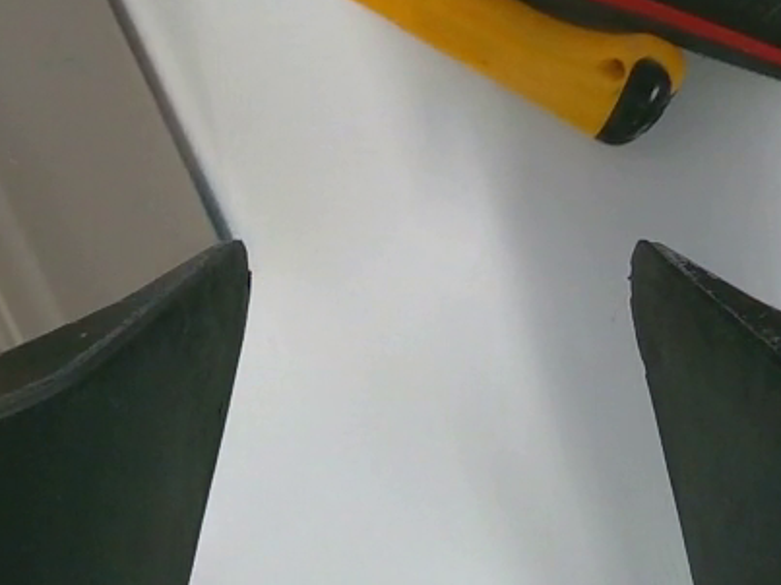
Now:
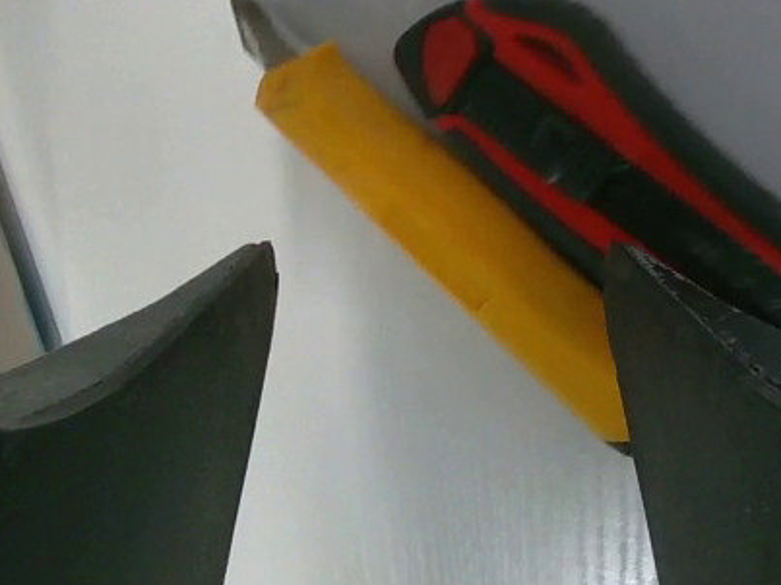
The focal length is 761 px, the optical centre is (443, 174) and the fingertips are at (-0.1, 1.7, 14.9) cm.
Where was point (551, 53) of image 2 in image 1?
out of view
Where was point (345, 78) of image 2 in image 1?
out of view
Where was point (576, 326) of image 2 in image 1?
[544, 46]
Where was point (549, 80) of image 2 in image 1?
out of view
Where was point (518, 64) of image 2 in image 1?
out of view
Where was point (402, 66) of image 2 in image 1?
out of view
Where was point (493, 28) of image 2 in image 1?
out of view
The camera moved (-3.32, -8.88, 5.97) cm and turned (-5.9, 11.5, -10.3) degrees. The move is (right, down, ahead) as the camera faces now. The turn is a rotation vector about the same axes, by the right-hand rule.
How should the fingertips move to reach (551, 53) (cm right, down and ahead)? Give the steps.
Match in image 1: out of view, so can't triangulate
Depth by eye ≈ 14.7 cm
Right of the camera = (x − centre x) × depth ÷ focal length = (551 − 443) × 14.7 ÷ 761 = 2.1 cm
Down from the camera = (y − centre y) × depth ÷ focal length = (53 − 174) × 14.7 ÷ 761 = -2.3 cm
Offset = (right, down, depth) − fingertips = (2.1, -2.3, 14.7) − (-0.1, 1.7, 14.9) = (2.2, -4.0, -0.2) cm
If I closed now, would that point be between the fingertips? no
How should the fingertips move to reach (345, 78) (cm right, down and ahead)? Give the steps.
Match in image 1: out of view, so can't triangulate
Depth by eye ≈ 16.9 cm
Right of the camera = (x − centre x) × depth ÷ focal length = (345 − 443) × 16.9 ÷ 761 = -2.2 cm
Down from the camera = (y − centre y) × depth ÷ focal length = (78 − 174) × 16.9 ÷ 761 = -2.1 cm
Offset = (right, down, depth) − fingertips = (-2.2, -2.1, 16.9) − (-0.1, 1.7, 14.9) = (-2.1, -3.8, 2.0) cm
If I closed now, would that point be between the fingertips? no
